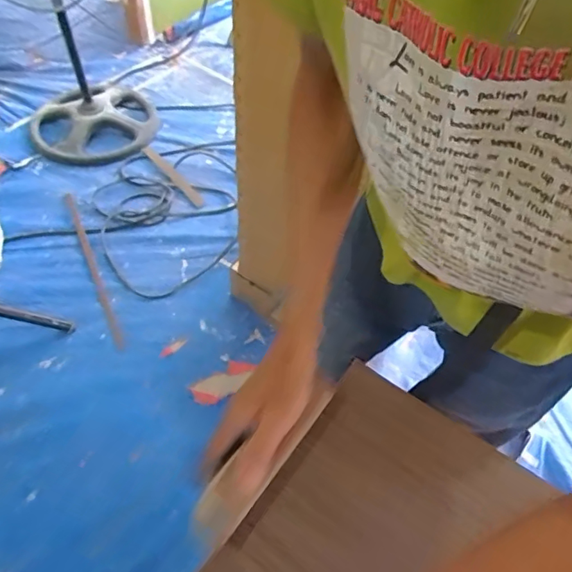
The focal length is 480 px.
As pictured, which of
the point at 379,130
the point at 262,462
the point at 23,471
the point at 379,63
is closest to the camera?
the point at 379,63

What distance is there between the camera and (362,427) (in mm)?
460

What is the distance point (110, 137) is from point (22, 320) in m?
0.85

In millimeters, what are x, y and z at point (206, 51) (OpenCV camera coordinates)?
(-372, -1092, 2275)

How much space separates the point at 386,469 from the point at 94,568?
90.3 cm

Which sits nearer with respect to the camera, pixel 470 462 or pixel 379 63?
pixel 379 63

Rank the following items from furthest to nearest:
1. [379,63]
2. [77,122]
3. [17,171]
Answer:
[77,122] > [17,171] > [379,63]

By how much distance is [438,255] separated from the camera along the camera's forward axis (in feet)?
1.00

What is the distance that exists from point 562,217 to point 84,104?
2017 millimetres

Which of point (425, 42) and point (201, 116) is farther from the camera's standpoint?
point (201, 116)

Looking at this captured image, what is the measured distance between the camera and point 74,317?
1.36m

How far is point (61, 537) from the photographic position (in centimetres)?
108.0

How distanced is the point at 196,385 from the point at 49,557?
0.49 metres

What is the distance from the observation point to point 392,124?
0.26 m

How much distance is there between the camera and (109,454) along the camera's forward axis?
118.6 centimetres

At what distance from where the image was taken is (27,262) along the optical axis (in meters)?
1.44

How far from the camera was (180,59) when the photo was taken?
2226mm

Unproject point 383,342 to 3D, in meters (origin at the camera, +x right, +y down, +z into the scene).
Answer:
(0.146, 0.085, 0.725)

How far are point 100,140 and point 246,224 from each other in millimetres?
918

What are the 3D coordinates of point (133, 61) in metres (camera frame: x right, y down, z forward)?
(-0.700, -1.025, 2.232)

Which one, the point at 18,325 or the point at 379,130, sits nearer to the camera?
the point at 379,130

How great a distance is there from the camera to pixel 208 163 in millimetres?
1775

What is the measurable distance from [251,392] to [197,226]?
49.26 inches
